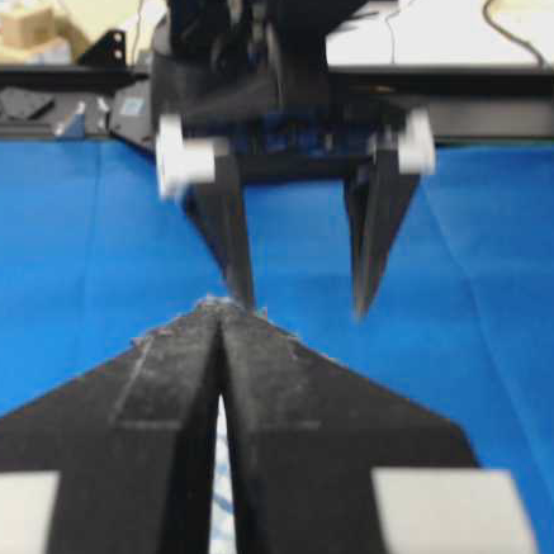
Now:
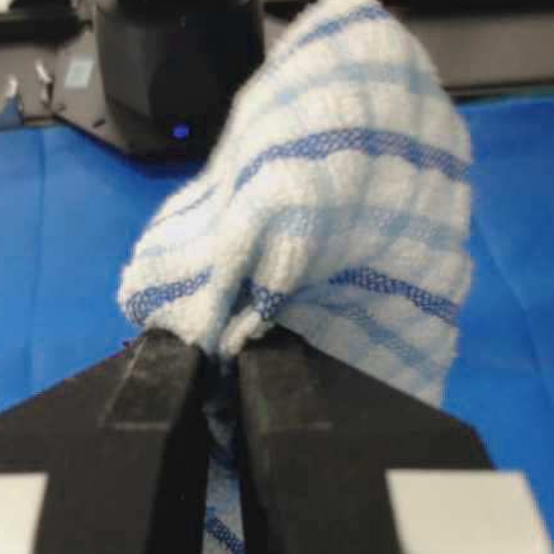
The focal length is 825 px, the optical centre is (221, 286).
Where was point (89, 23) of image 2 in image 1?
[142, 75]
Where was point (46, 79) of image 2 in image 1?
[105, 109]
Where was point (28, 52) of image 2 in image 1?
[90, 95]
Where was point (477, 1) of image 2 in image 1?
[454, 84]
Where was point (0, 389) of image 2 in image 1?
[58, 306]
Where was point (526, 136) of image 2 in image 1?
[484, 172]
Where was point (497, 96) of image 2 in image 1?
[464, 145]
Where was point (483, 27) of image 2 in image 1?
[458, 102]
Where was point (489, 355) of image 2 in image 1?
[442, 310]
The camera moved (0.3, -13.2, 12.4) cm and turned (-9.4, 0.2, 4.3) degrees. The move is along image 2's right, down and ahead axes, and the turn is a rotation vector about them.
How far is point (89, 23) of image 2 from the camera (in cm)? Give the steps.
Same point in image 1: (142, 75)
Lens distortion: small
Corrected for the turn = (142, 75) rotated by (9.4, -0.2, -4.3) degrees = (113, -70)
Disparity in y = -70 − 23 = -93 px
Pixels from centre = -70 − 286 = -356 px
Depth = (focal length × move down − pixels from centre × move ahead) / disparity = (825 × (-13.2) − (-356) × 12.4) / (-93) = (-10890 − (-4414.4)) / (-93) = -6475.6 / (-93) = 69.6 cm
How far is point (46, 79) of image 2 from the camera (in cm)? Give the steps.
Same point in image 1: (105, 109)
Lens distortion: small
Corrected for the turn = (105, 109) rotated by (9.4, -0.2, -4.3) degrees = (77, -29)
Disparity in y = -29 − 79 = -108 px
Pixels from centre = -29 − 286 = -315 px
Depth = (focal length × move down − pixels from centre × move ahead) / disparity = (825 × (-13.2) − (-315) × 12.4) / (-108) = (-10890 − (-3906)) / (-108) = -6984 / (-108) = 64.7 cm
